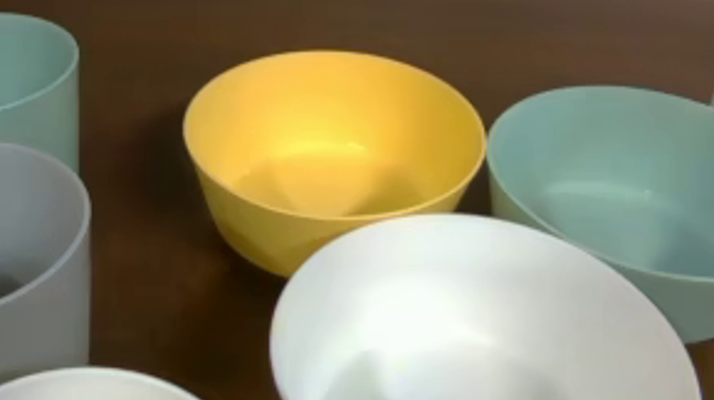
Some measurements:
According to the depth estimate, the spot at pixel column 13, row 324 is 7.4 inches from the camera.
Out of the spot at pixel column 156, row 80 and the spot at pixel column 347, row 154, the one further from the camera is the spot at pixel column 156, row 80.
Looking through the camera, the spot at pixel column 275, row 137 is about 14.5 inches away.
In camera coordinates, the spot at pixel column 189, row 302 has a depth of 12.0 inches.
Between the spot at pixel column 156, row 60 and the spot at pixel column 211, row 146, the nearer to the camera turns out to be the spot at pixel column 211, row 146.
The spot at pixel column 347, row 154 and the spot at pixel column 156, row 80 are 5.1 inches apart.
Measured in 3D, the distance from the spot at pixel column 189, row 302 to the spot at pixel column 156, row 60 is 7.7 inches.
